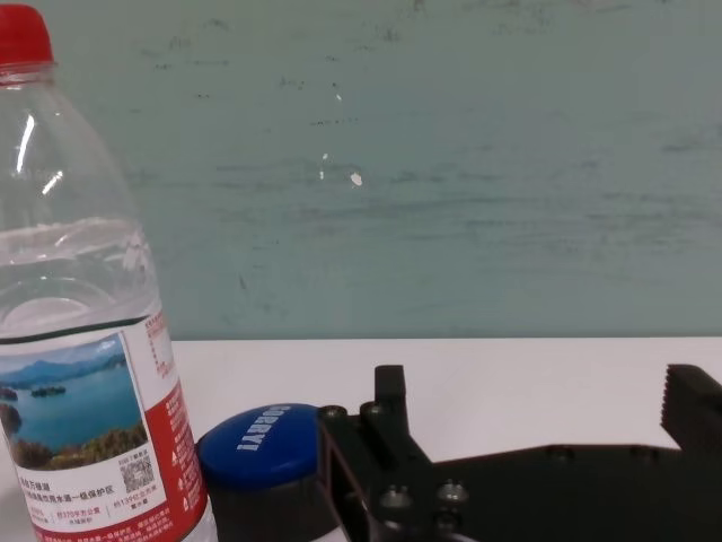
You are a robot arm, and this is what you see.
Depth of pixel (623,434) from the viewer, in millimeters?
The depth is 361 mm.
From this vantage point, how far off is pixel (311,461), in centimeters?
The depth is 30.5 cm.
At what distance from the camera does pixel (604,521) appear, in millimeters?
99 mm or so.
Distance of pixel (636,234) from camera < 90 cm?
yep
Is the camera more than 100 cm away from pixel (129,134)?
nope
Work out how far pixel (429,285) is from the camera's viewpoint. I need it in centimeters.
About 51.0 cm from the camera.
